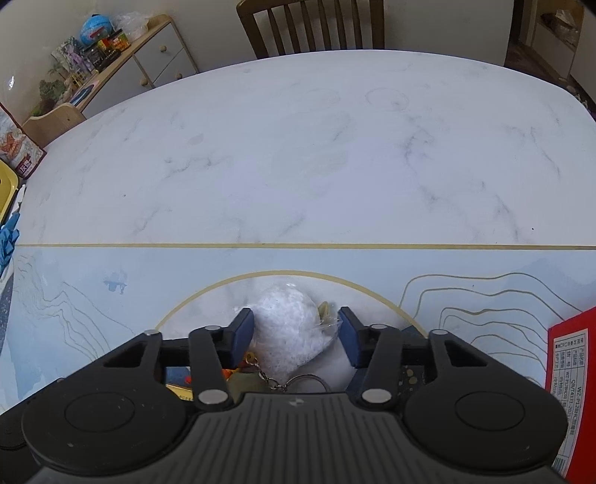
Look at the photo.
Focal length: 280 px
The depth at pixel x=301, y=326 is 14.1cm.
The image puts pixel x=266, y=67 at a depth of 32.8cm.
A straight line from pixel x=292, y=267 to pixel x=266, y=67 would be 30.0cm long.
The 3D distance between pixel x=158, y=39 and pixel x=224, y=298 comes to 99.6cm.
A straight line from pixel x=166, y=40 to pixel x=303, y=248 would be 102.6cm long.
Pixel x=224, y=298 has a depth from the camera of 19.4cm.
The distance from the camera to pixel x=303, y=248 comes out to 19.8cm.
The depth of pixel x=292, y=267 is 19.3cm.
